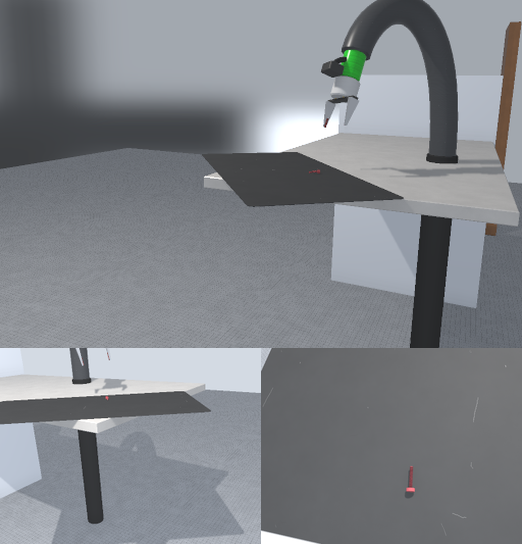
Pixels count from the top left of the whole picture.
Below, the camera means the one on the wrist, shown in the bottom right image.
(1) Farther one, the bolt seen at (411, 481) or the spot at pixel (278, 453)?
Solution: spot at pixel (278, 453)
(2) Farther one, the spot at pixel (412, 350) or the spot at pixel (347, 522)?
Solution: spot at pixel (412, 350)
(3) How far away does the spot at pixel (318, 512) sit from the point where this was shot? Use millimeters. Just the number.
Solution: 255
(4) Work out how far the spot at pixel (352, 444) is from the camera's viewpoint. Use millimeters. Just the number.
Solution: 279
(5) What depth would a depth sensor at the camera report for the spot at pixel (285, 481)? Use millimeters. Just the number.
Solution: 279
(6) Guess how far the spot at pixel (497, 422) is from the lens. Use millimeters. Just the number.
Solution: 252
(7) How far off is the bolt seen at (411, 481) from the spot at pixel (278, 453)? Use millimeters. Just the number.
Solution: 189
